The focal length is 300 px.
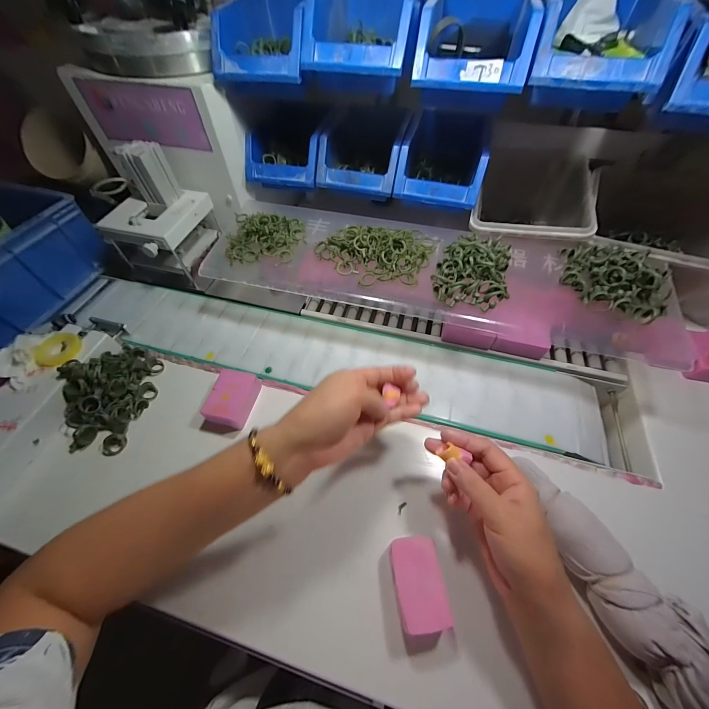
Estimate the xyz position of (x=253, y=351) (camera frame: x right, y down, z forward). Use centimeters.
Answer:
(-15.3, -0.4, 44.8)

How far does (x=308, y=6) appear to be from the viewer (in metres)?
0.335

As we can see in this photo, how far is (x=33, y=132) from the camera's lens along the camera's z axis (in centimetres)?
52.2

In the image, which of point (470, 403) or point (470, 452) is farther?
point (470, 403)

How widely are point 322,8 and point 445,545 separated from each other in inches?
24.65

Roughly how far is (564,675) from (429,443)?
180mm

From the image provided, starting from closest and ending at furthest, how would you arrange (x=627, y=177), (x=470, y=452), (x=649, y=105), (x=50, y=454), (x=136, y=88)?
(x=470, y=452) → (x=649, y=105) → (x=50, y=454) → (x=136, y=88) → (x=627, y=177)

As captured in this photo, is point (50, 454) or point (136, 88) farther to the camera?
point (136, 88)

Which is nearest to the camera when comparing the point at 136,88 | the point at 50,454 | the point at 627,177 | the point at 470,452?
the point at 470,452

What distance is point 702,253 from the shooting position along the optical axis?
17.55 inches

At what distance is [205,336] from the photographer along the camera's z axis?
455 millimetres

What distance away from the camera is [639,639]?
0.242 m

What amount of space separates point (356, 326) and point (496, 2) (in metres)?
0.449

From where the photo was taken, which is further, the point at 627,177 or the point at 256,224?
the point at 627,177

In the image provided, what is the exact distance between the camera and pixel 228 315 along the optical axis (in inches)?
19.03

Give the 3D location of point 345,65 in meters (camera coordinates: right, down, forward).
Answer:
(-0.011, -0.332, 0.342)

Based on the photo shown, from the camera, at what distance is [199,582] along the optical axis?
28.6 cm

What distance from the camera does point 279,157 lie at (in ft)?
1.640

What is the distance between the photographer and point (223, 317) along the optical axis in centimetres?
48.1

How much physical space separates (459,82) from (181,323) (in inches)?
19.28

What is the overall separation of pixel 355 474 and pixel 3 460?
400 millimetres

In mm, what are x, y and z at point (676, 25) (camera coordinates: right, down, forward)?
(300, -306, 277)

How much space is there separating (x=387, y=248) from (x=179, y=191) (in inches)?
15.18
